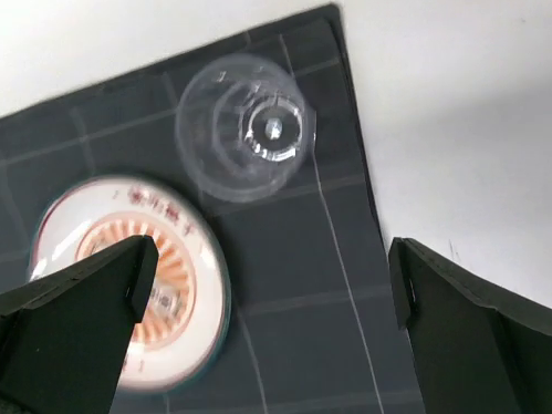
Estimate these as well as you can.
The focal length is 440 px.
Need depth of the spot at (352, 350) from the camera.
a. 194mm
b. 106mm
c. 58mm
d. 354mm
d
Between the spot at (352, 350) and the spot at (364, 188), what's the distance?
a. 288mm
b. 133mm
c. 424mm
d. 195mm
b
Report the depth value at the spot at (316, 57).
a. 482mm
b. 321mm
b
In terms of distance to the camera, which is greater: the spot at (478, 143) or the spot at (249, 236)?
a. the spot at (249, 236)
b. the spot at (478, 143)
a
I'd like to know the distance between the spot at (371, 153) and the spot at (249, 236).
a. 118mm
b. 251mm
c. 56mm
a
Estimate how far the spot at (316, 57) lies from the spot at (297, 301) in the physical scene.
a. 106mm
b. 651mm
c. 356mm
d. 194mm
d
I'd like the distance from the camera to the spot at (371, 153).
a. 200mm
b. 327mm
b
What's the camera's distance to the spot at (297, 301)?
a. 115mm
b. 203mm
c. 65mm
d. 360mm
d
